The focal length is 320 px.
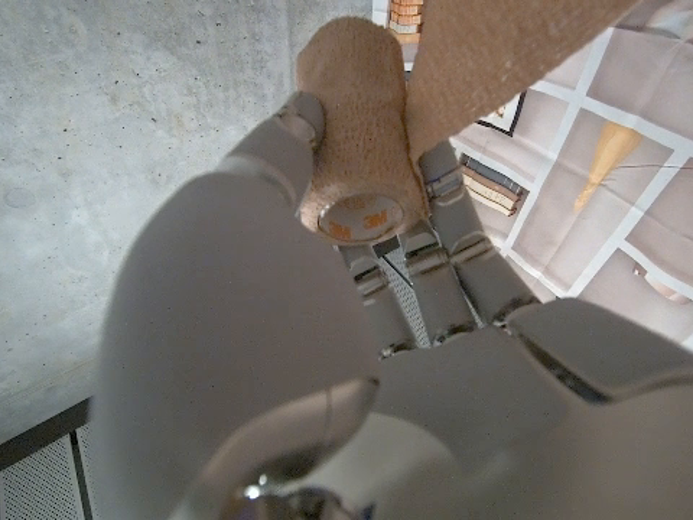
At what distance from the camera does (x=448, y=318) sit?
0.377 ft

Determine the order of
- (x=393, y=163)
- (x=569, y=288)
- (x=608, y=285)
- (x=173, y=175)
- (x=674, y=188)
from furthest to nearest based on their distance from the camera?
(x=173, y=175)
(x=569, y=288)
(x=608, y=285)
(x=674, y=188)
(x=393, y=163)

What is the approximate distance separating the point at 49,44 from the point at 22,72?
0.068m

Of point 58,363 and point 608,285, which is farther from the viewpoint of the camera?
point 58,363

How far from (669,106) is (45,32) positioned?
3.226 ft

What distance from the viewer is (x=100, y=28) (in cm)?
61.4

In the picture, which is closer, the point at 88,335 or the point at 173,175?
the point at 173,175

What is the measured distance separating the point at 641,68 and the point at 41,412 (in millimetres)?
1707

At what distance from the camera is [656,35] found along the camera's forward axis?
0.414m

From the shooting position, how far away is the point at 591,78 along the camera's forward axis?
19.27 inches

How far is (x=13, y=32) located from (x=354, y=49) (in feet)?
2.460

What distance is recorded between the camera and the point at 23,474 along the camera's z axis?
101.9 centimetres

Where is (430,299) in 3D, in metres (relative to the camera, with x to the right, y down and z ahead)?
(0.032, 0.014, 0.121)

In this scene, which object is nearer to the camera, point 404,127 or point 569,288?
point 404,127

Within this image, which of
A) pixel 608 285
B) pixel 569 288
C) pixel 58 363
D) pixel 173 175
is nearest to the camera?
pixel 608 285

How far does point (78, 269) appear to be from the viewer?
861 millimetres

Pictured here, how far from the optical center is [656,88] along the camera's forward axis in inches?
17.03

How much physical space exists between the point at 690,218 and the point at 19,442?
1.788 metres

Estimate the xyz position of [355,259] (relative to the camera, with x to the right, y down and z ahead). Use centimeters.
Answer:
(0.4, 0.0, 14.1)

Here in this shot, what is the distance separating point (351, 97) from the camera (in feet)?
0.405

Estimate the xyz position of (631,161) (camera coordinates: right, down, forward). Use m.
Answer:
(0.434, -0.138, 0.485)

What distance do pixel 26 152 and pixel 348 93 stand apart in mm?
840

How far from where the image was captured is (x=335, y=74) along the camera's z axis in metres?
0.129
